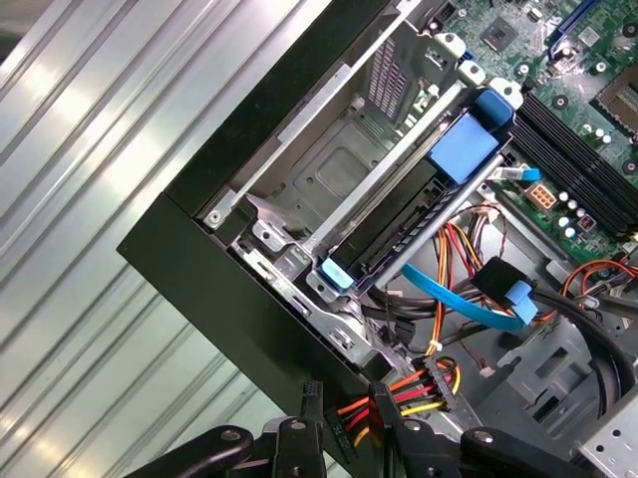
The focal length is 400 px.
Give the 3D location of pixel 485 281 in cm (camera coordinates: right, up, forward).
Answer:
(6.1, -1.4, 14.3)

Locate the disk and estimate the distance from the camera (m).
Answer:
[400, 214], 0.187 m

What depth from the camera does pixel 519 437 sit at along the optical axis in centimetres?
26.1

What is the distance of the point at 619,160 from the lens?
0.306 metres

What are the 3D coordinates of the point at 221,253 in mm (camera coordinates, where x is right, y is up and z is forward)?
(-43, -4, 174)

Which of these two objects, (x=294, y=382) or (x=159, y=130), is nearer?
(x=294, y=382)

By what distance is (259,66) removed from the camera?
0.345 m

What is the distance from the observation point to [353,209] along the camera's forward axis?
190mm

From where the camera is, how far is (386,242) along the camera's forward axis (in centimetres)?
18.9

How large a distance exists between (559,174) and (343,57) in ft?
0.734

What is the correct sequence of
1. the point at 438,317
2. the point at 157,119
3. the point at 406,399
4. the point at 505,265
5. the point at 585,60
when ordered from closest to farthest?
1. the point at 505,265
2. the point at 406,399
3. the point at 438,317
4. the point at 585,60
5. the point at 157,119

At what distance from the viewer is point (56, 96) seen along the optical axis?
36.0cm

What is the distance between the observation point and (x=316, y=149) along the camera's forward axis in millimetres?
337

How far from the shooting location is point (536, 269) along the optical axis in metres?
0.324

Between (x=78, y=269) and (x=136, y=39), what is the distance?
0.218 meters

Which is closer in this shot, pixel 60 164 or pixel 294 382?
pixel 294 382

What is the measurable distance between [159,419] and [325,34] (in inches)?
13.96

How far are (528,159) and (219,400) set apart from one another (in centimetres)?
33.6
